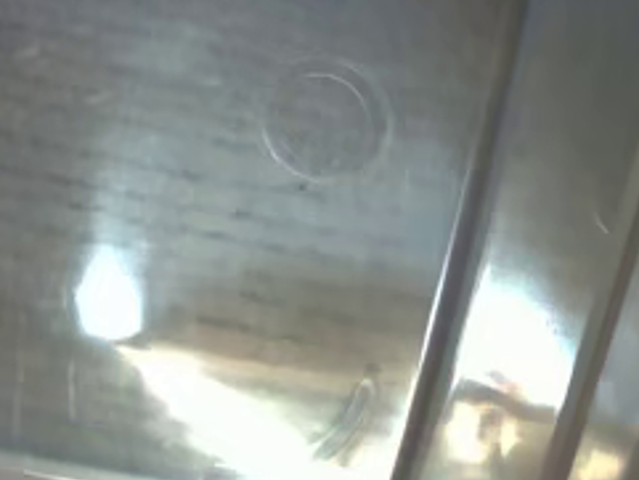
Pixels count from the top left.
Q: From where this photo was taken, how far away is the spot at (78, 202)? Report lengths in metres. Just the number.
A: 0.161
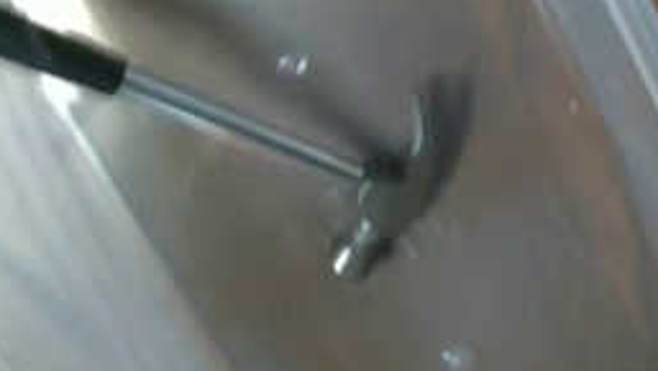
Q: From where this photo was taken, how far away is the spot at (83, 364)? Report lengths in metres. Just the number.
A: 0.319
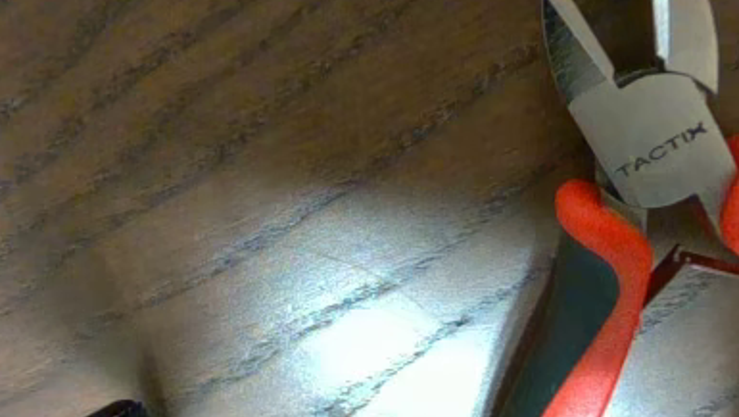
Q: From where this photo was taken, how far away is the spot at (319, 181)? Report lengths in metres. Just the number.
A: 0.082
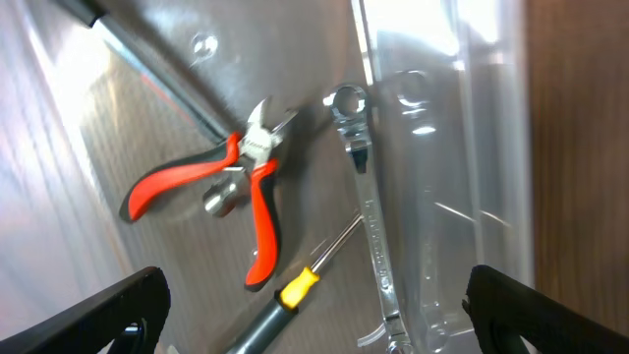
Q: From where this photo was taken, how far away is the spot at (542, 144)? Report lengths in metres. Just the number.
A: 0.181
